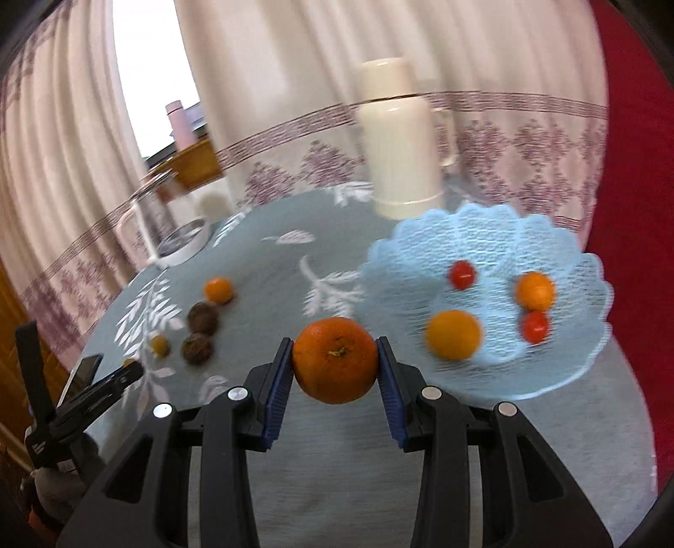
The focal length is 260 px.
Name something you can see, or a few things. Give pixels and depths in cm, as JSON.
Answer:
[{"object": "basket", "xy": [485, 240], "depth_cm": 24.6}]

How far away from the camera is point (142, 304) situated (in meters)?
0.385

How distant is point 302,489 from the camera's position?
130mm

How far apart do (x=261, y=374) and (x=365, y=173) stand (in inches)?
22.23

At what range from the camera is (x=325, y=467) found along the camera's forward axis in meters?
0.142

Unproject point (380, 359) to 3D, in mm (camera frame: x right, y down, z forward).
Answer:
(19, 34, 104)

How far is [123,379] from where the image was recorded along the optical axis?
0.594ft

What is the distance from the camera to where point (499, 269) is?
0.233 m

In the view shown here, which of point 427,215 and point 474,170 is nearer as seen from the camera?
point 427,215

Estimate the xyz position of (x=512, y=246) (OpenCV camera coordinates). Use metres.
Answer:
(0.188, -0.033, 0.227)

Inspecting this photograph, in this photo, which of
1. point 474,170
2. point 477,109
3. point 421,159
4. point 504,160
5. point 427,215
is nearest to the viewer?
point 427,215

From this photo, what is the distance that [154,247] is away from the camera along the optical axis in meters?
0.465

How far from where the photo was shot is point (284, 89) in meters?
0.471

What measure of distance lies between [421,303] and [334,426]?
0.135 m

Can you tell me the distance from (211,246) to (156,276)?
14.8 cm

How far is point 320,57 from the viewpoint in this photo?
1.351 feet

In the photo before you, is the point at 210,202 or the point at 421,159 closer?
the point at 421,159

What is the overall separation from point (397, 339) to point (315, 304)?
9.8 centimetres
